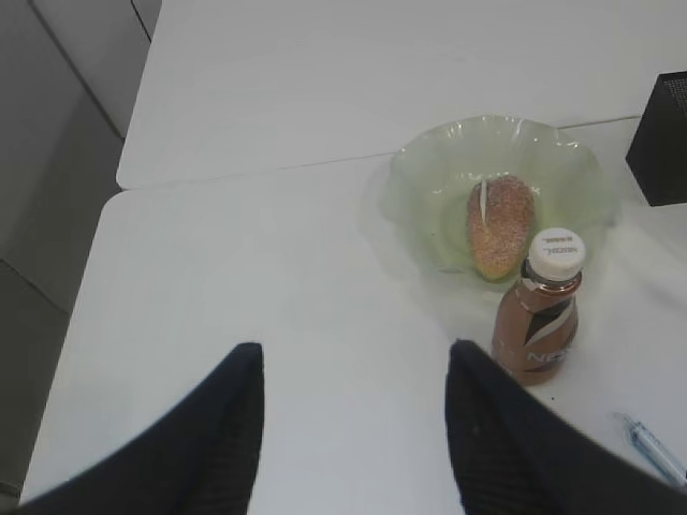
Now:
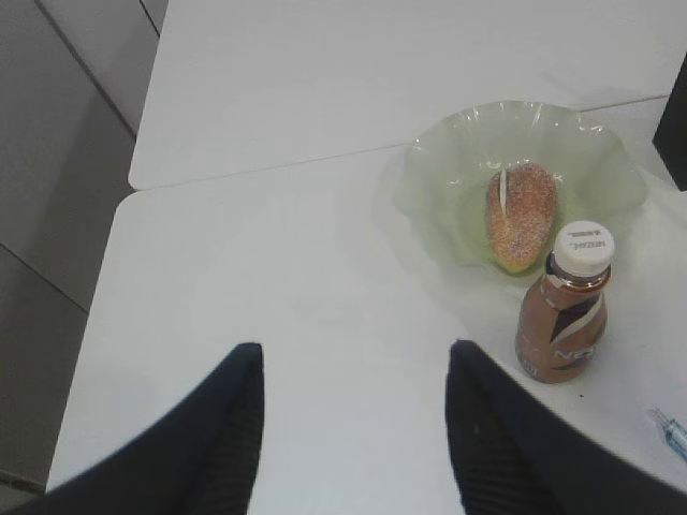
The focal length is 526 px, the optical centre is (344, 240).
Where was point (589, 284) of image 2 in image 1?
[562, 288]
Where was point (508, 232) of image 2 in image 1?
[487, 240]
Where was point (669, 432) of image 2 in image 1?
[635, 434]
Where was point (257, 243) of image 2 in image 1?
[243, 245]
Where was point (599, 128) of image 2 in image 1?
[575, 144]
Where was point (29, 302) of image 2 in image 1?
[8, 300]
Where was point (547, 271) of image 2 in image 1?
[523, 276]
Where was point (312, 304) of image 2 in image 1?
[297, 305]
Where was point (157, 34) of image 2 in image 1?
[148, 39]
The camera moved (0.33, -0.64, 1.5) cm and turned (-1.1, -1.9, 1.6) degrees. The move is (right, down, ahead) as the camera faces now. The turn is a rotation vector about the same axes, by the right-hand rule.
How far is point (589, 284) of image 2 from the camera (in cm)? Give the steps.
In image 1: (562, 288)
Lens distortion: small
With the camera's turn undone = (562, 288) rotated by (1.1, 1.9, -1.6) degrees = (584, 272)
Parallax in y = 272 − 284 = -12 px
Pixels from centre = 272 − 240 = 32 px
Depth = (focal length × move down − pixels from centre × move ahead) / parallax = (526 × (-0.64) − 32 × 1.5) / (-12) = (-336.64 − 48) / (-12) = -384.64 / (-12) = 32.1 cm
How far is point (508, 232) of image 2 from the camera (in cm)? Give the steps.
In image 1: (487, 240)
Lens distortion: small
With the camera's turn undone = (487, 240) rotated by (1.1, 1.9, -1.6) degrees = (506, 226)
Parallax in y = 226 − 232 = -6 px, too small to triangulate
Estimated depth ≈ 46.1 cm
